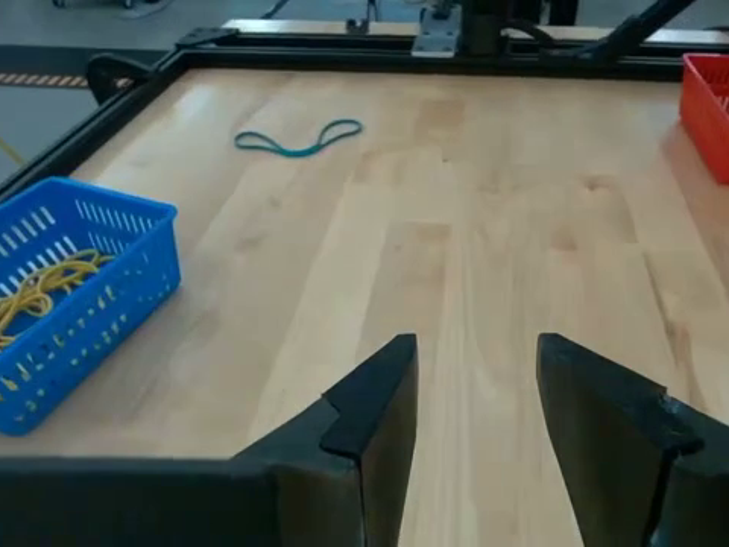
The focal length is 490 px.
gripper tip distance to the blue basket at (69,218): 35.1 cm
